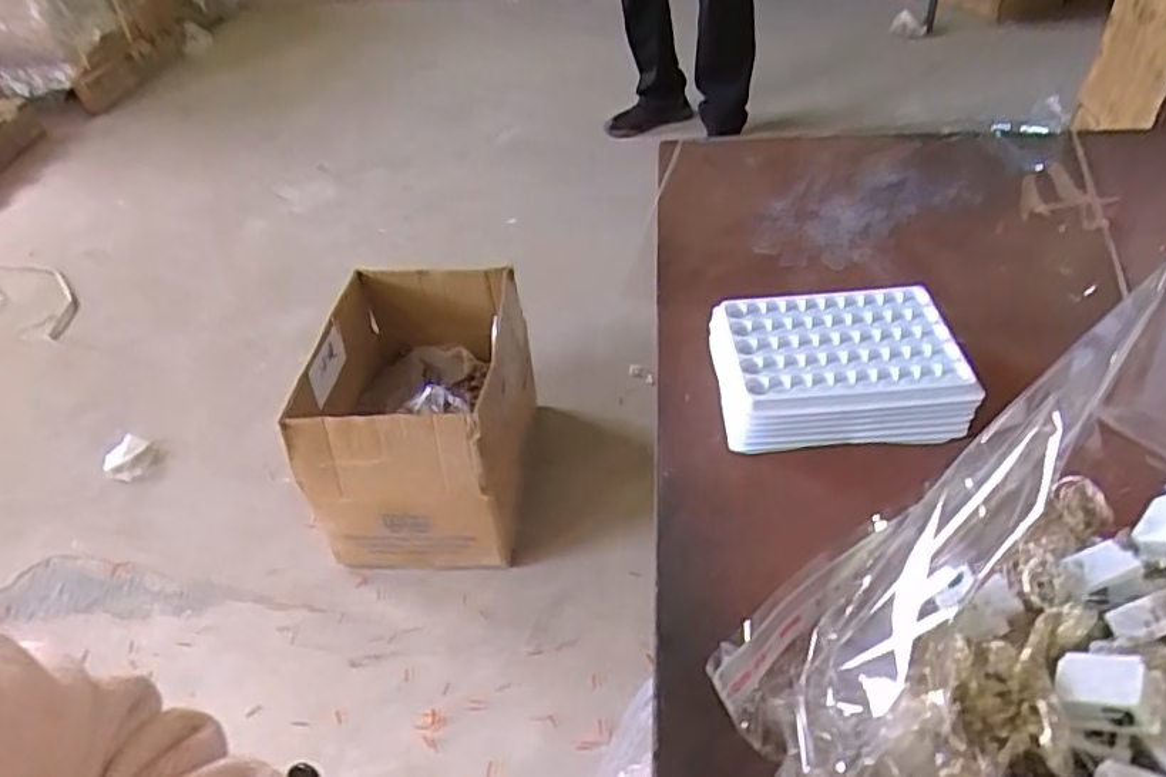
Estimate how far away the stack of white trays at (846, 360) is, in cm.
45.1
